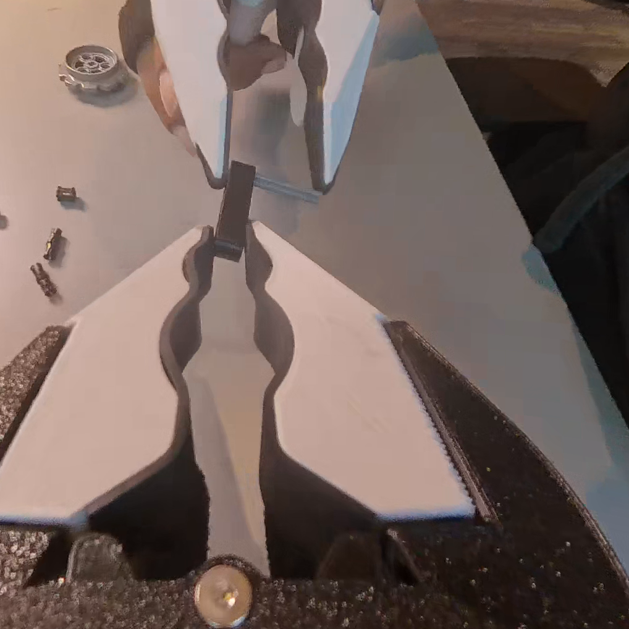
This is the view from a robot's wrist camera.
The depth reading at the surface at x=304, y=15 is 17 cm.
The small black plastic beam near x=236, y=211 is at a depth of 14 cm.
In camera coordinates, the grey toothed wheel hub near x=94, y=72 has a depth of 26 cm.
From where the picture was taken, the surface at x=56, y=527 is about 6 cm away.
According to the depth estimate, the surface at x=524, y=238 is 29 cm from the camera.
